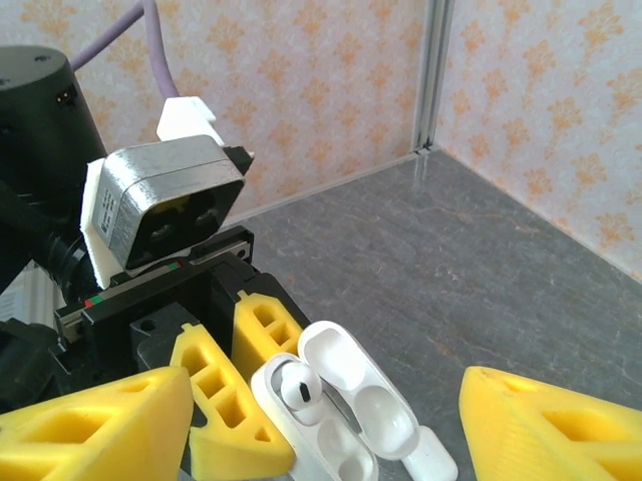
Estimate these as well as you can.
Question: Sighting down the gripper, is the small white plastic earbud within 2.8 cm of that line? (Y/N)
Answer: N

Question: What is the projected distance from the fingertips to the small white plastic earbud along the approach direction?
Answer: 3.3 cm

